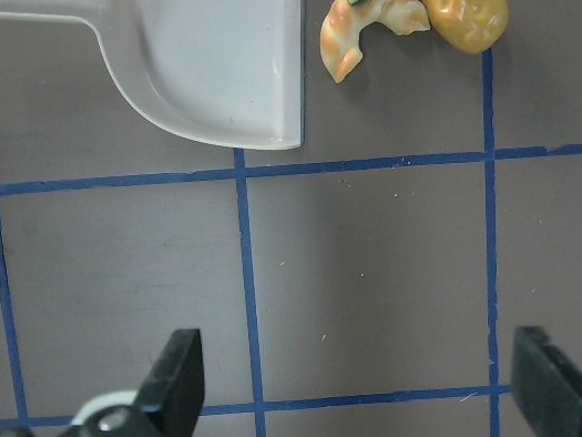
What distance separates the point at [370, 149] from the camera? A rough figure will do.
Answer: 49 centimetres from the camera.
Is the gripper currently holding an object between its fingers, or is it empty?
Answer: The gripper is open and empty.
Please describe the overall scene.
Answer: The photo looks down on a dark grey-brown surface marked with a grid of blue lines. A smooth, whitish object with a curved edge lies at the upper left, and a curved, orange-and-cream item and a rounded, yellowish item lie near the top right. Dark gripper fingers are visible at the lower edges of the view.
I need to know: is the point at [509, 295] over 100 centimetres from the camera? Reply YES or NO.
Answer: NO
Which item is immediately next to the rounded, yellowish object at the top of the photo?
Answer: The curved, orange-and-cream item.
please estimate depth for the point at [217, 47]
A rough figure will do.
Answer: I'd say 48 centimetres.
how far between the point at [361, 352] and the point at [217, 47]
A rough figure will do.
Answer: 33 centimetres
